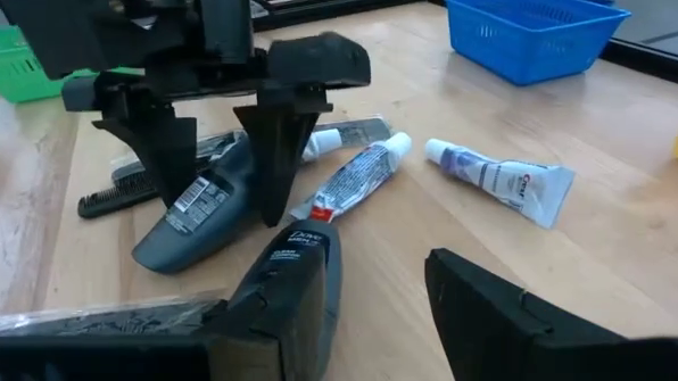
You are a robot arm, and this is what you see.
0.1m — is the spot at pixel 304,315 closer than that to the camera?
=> yep
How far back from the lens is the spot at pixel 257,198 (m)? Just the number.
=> 0.217
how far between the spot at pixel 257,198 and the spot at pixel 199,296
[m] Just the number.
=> 0.062
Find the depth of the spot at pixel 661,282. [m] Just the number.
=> 0.191
